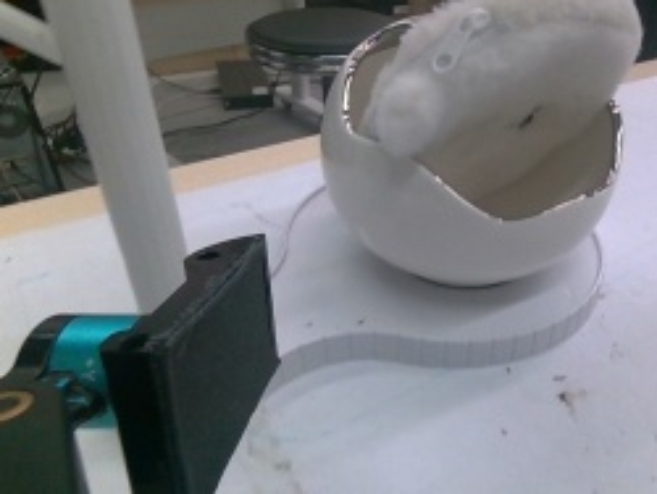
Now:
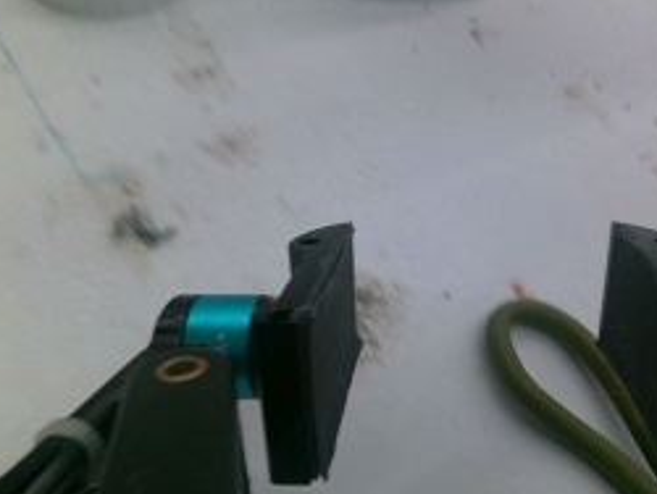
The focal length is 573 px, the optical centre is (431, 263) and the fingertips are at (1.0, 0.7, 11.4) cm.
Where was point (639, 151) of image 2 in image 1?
out of view
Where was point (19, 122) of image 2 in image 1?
out of view
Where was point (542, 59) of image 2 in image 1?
[643, 420]
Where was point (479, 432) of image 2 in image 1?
out of view
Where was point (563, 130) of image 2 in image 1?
out of view
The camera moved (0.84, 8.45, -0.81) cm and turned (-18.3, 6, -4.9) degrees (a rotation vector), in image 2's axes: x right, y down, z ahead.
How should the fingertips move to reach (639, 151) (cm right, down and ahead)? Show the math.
In image 1: out of view, so can't triangulate
Depth ≈ 23.2 cm
Right of the camera = (x − centre x) × depth / focal length = (639 − 431) × 23.2 / 573 = 8.4 cm
Down from the camera = (y − centre y) × depth / focal length = (151 − 263) × 23.2 / 573 = -4.5 cm
From the fingertips = (right, down, depth) − fingertips = (8.4, -4.5, 23.2) − (1.0, 0.7, 11.4) = (7.4, -5.2, 11.8) cm
Is that point where the fingertips would close? no
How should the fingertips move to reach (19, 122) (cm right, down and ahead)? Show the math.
In image 1: out of view, so can't triangulate
Depth ≈ 17.8 cm
Right of the camera ≈ -13.0 cm
Down from the camera ≈ -4.4 cm
From the fingertips = (right, down, depth) − fingertips = (-13.0, -4.4, 17.8) − (1.0, 0.7, 11.4) = (-14.0, -5.1, 6.4) cm
Is that point where the fingertips would close? no
